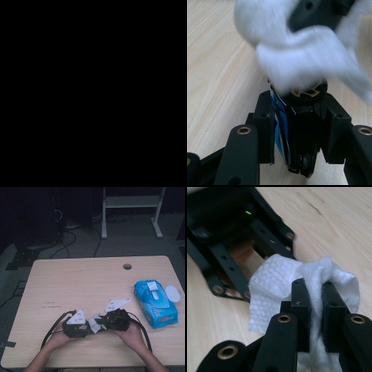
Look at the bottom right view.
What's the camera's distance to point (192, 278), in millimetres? About 239 mm
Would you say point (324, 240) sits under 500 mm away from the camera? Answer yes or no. Yes
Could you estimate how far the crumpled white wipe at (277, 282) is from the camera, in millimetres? About 100 mm
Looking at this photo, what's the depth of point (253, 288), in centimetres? About 11.0 cm
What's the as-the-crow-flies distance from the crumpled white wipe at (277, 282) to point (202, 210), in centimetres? About 7.0 cm
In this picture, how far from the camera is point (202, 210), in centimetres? About 11.5 cm
